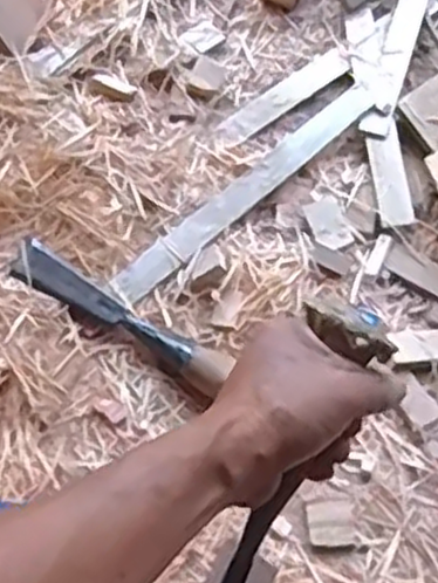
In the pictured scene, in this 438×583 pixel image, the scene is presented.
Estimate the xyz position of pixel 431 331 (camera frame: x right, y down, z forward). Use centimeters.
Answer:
(19.5, 3.6, 78.5)

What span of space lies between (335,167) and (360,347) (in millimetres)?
395

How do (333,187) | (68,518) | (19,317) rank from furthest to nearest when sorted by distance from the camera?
(333,187)
(19,317)
(68,518)

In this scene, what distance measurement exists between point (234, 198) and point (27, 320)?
0.22m

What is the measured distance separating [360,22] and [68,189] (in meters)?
0.38

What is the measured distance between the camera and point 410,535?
2.353 feet

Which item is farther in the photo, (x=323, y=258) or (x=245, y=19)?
(x=245, y=19)

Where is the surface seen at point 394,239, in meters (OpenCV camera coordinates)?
(0.168, -0.050, 0.814)

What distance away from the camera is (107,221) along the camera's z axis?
0.80 metres

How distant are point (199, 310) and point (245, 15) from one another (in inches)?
14.22

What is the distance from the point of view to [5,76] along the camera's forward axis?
831 mm

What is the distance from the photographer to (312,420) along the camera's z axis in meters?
0.45

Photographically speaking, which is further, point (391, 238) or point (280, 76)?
point (280, 76)

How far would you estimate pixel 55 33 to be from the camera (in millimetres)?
880

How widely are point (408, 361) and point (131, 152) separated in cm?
33.1

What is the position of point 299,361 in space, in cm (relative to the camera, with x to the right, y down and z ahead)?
(4.4, 3.8, 47.2)

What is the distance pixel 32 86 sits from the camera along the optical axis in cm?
83.7

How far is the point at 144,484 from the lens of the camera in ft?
1.30

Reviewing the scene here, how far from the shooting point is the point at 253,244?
0.81m

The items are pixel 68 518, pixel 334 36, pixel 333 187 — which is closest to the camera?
pixel 68 518

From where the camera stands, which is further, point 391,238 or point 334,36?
point 334,36

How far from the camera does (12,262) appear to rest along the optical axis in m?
0.79

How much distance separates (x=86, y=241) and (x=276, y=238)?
0.592ft
